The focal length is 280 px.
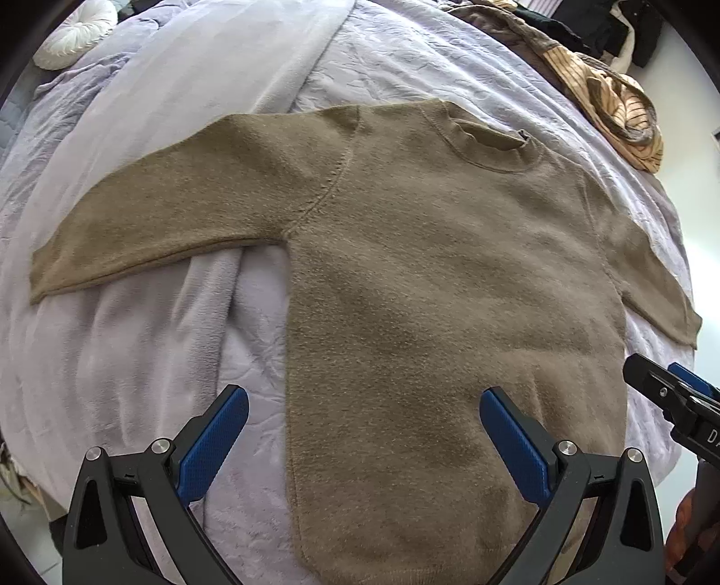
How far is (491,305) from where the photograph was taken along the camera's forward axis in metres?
0.239

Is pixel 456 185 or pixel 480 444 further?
pixel 456 185

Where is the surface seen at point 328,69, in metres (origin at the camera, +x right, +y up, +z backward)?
(-0.047, 0.337, -0.288)

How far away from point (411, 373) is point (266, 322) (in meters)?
0.127

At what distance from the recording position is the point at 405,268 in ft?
0.782

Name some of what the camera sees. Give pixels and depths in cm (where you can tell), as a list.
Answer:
- plush lilac blanket [202, 72]
- lilac bedspread [134, 360]: 19.0 cm
- olive-brown knit sweater [428, 279]: 23.9 cm

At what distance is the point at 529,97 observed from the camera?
30.0cm

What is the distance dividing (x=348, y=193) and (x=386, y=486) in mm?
261

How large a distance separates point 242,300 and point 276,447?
128 millimetres

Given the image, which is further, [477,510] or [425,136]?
[425,136]

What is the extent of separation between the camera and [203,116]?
0.789 feet

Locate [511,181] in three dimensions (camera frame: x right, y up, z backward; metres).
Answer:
(0.188, 0.155, -0.285)

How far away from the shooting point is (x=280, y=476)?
19.0 centimetres

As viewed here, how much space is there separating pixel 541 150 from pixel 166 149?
18.70 inches

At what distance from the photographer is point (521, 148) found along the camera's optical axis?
27.8cm

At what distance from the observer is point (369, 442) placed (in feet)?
0.667

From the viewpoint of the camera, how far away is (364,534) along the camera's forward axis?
17.5 cm
